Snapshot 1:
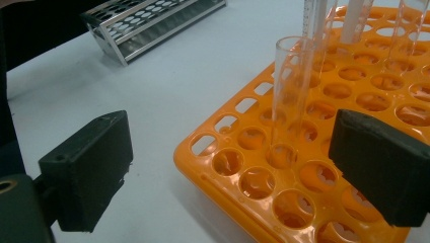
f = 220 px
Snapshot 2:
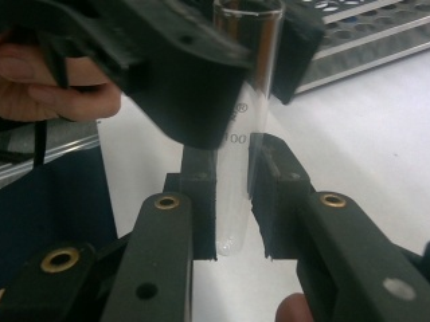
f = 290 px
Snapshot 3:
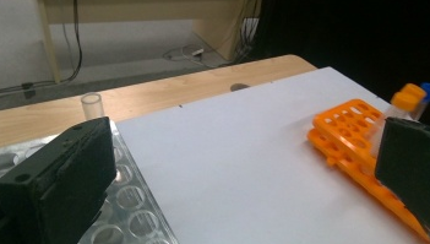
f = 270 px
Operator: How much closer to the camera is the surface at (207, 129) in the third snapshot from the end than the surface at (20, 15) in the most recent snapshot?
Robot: 188.3 cm.
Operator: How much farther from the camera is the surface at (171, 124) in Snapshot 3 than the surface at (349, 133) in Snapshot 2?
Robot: 12.9 cm.
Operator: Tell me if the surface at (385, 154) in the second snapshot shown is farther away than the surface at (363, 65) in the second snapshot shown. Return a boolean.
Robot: False
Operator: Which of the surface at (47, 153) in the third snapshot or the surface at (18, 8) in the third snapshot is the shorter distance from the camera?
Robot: The surface at (47, 153) in the third snapshot.
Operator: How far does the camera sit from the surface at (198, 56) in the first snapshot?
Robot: 33.1 cm.
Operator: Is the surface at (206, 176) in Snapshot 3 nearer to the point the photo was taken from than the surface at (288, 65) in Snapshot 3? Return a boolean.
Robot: True
